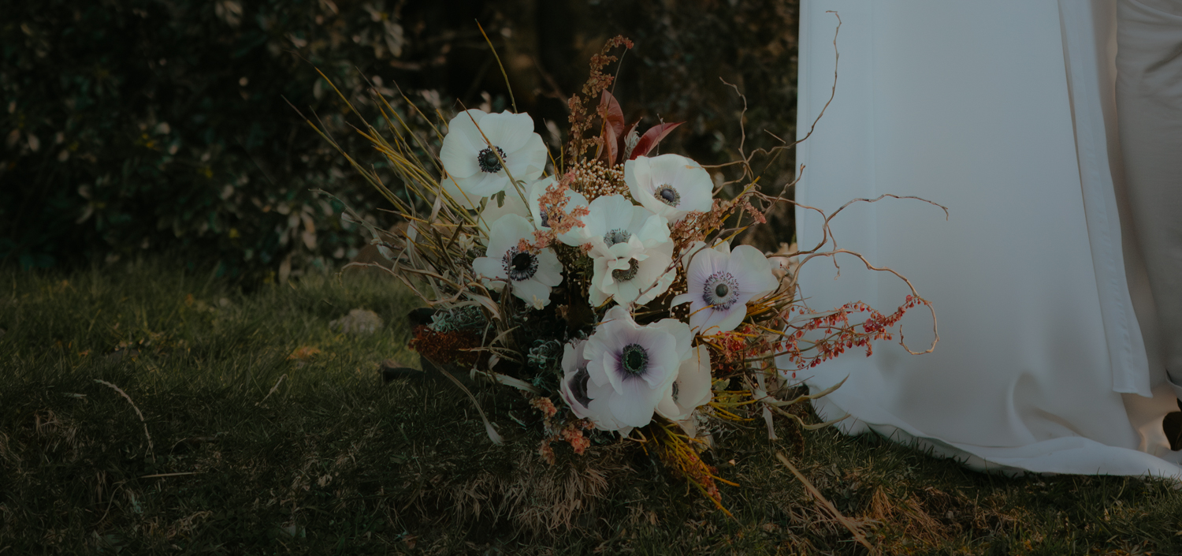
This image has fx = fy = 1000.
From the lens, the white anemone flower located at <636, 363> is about 798 millimetres away.
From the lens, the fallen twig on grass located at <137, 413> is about 998 millimetres away.
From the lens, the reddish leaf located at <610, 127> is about 904 millimetres away.
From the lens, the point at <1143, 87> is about 1035 millimetres away.
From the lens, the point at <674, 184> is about 865 millimetres away.
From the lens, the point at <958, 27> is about 1087 millimetres away.
